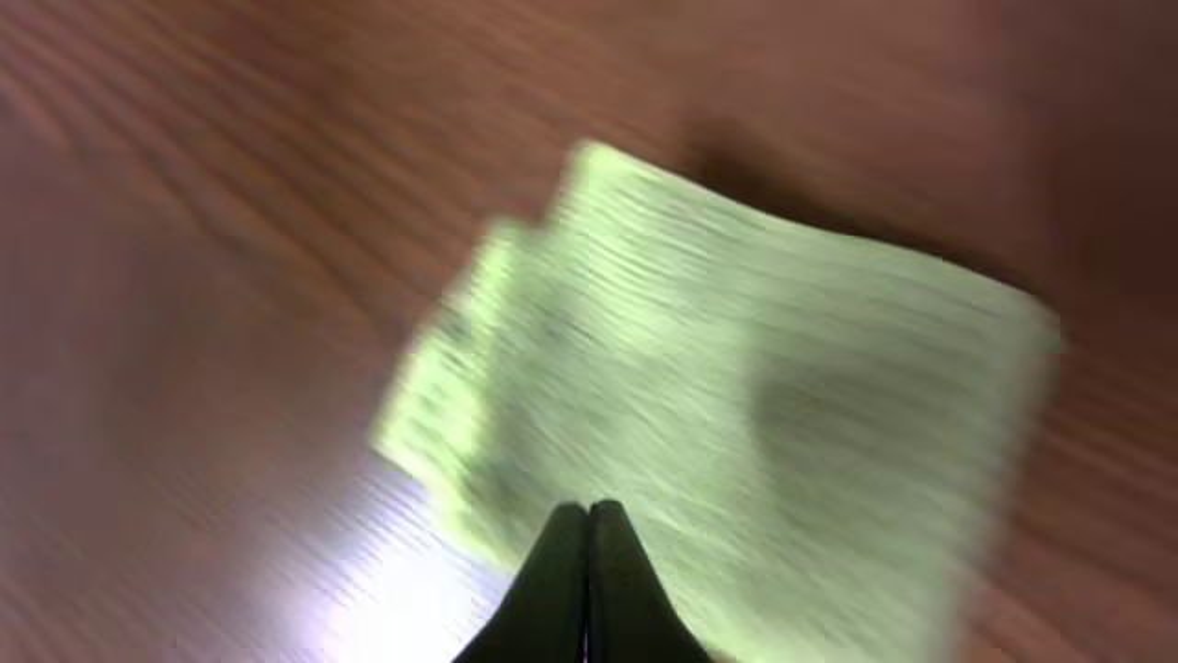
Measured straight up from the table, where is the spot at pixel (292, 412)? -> It's 0.000 meters up.
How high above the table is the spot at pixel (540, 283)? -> Its height is 0.044 meters.
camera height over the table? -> The camera is at 0.207 meters.
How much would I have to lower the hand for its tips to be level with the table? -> The drop is 0.110 meters.
